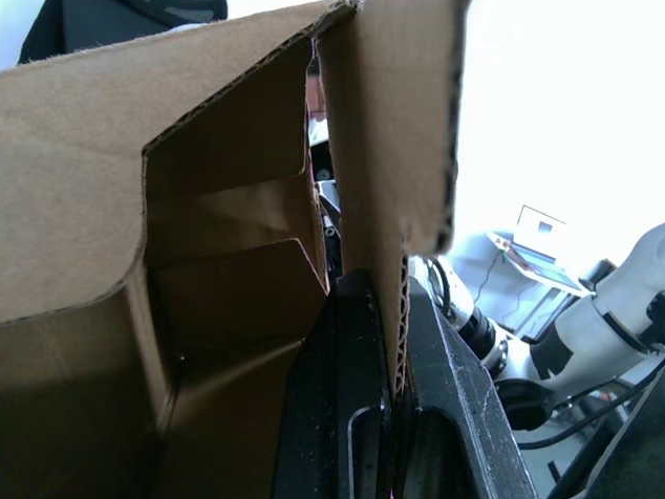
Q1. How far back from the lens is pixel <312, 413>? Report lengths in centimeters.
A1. roughly 6.1 centimeters

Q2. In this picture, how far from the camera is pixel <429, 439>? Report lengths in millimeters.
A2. roughly 60 millimeters

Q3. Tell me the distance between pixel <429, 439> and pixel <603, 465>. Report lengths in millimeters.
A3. roughly 317 millimeters

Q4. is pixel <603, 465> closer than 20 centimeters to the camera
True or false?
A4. false

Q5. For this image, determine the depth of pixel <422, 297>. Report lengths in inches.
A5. roughly 2.9 inches

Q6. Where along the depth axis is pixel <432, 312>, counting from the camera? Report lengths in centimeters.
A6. roughly 7.2 centimeters

